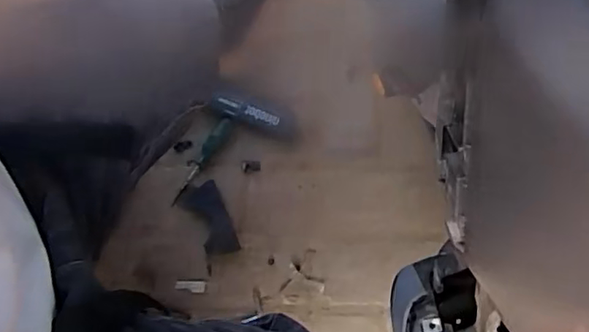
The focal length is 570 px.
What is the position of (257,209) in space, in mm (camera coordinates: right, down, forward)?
(-52, 62, 818)

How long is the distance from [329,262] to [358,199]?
0.099 meters

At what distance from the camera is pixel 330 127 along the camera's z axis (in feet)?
2.730

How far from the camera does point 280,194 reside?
32.29 inches

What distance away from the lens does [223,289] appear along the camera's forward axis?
78.1cm

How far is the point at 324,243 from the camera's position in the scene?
795mm

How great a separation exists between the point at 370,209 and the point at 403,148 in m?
0.103

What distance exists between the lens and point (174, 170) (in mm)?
833

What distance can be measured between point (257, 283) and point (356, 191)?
0.188 meters

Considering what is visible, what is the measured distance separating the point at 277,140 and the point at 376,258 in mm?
221

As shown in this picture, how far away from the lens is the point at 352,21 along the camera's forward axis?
861 millimetres

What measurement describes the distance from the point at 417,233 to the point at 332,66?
279 mm

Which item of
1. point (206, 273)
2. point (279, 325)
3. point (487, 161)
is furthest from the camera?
point (206, 273)

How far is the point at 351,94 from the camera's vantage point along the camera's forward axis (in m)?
0.835

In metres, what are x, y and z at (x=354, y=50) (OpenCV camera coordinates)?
(0.090, -0.174, 0.852)

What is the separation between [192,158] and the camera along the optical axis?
834 mm

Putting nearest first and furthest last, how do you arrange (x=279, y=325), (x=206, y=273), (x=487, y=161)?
1. (x=487, y=161)
2. (x=279, y=325)
3. (x=206, y=273)

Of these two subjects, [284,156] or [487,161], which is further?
[284,156]

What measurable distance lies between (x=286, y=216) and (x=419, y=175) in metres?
0.200

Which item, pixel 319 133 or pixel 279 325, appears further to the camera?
pixel 319 133

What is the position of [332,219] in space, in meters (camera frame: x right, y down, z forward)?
(0.054, 0.075, 0.804)

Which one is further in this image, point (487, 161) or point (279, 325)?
point (279, 325)

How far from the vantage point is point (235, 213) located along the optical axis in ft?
2.687
